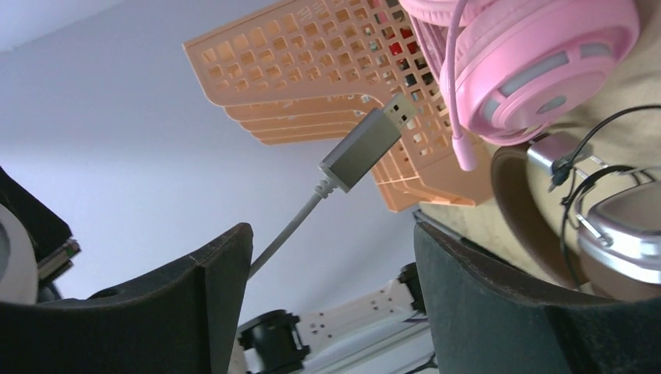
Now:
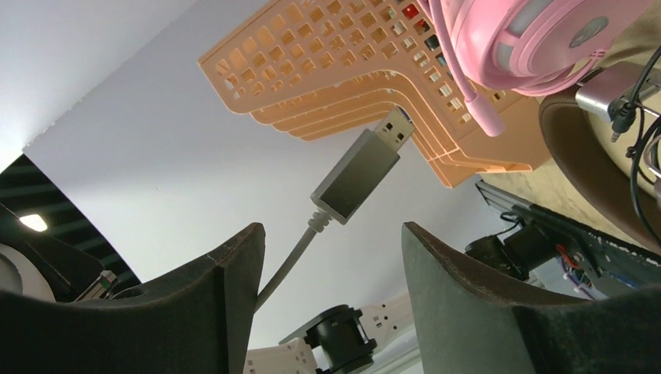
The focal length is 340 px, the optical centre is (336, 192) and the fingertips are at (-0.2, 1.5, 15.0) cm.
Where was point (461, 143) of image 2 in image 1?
[421, 172]
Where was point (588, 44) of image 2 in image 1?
[548, 114]
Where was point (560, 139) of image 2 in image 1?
[503, 183]
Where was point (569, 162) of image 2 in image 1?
[507, 204]
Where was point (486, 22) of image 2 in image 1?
[485, 79]
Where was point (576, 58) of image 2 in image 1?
[536, 122]
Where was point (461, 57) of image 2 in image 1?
[458, 101]
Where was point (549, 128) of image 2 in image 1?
[497, 173]
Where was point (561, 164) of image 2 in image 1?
[500, 204]
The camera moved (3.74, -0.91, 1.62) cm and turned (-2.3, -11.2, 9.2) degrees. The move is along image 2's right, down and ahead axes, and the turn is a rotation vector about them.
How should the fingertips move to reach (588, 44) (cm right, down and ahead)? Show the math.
Same point in image 1: (548, 114)
Lens distortion: small
With the camera's turn undone = (548, 114) rotated by (2.3, 11.2, -9.2) degrees = (638, 41)
Parallax in x = 638 - 588 = 50 px
Pixels from centre = 638 - 336 = 302 px
Depth = (focal length × move right - pixels from centre × move ahead) / parallax = (340 × 3.74 - 302 × 1.62) / 50 = (1271.6 - 489.24) / 50 = 782.36 / 50 = 15.6 cm
Right of the camera ≈ 11.8 cm
Down from the camera ≈ -6.9 cm
From the fingertips = (right, down, depth) - fingertips = (11.8, -6.9, 15.6) - (-0.2, 1.5, 15.0) = (12.0, -8.4, 0.6) cm
Between the fingers? no
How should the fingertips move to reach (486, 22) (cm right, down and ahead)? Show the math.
Same point in image 1: (485, 79)
Lens distortion: small
With the camera's turn undone = (485, 79) rotated by (2.3, 11.2, -9.2) degrees = (551, 19)
Parallax in x = 551 - 486 = 65 px
Pixels from centre = 551 - 336 = 215 px
Depth = (focal length × move right - pixels from centre × move ahead) / parallax = (340 × 3.74 - 215 × 1.62) / 65 = (1271.6 - 348.3) / 65 = 923.3 / 65 = 14.2 cm
Right of the camera = (x - centre x) × depth / focal length = (486 - 336) × 14.2 / 340 = 6.3 cm
Down from the camera = (y - centre y) × depth / focal length = (22 - 192) × 14.2 / 340 = -7.1 cm
From the fingertips = (right, down, depth) - fingertips = (6.3, -7.1, 14.2) - (-0.2, 1.5, 15.0) = (6.5, -8.6, -0.8) cm
Between the fingers? no
